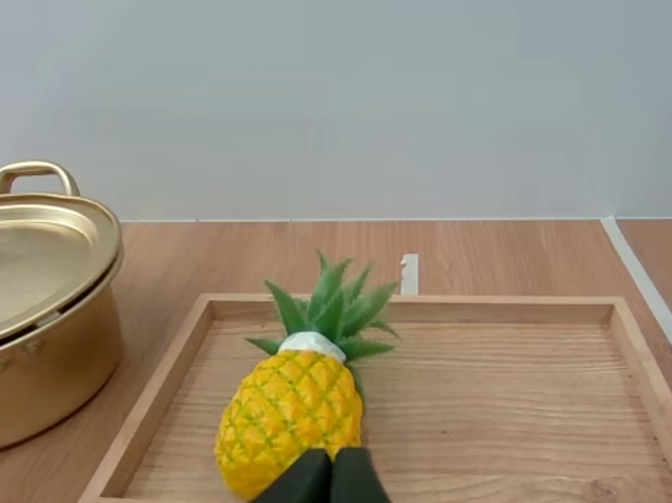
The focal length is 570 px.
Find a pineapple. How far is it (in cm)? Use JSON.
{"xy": [296, 405], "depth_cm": 21.2}
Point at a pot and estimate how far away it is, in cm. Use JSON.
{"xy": [25, 328], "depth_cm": 24.7}
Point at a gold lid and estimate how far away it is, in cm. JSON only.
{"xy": [41, 248], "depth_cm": 30.4}
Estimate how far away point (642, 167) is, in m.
0.442
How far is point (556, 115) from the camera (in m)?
0.418
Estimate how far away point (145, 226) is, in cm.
48.0
